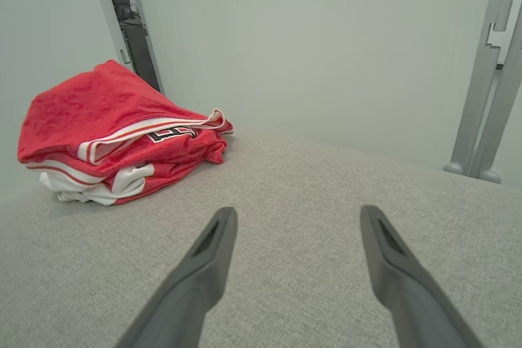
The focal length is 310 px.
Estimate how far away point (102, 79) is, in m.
0.35
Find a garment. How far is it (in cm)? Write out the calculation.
Position in the image: (113, 142)
Edge pixels: (93, 70), (147, 194)
Size in pixels = √((147 - 93)² + (194 - 70)²) = 135 px
Actual size ≈ 15.5 cm
Depth = focal length × actual size / size in pixels = 310 × 15.5 / 135 = 35.6 cm
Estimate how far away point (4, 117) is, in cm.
65.6
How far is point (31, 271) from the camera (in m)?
0.27
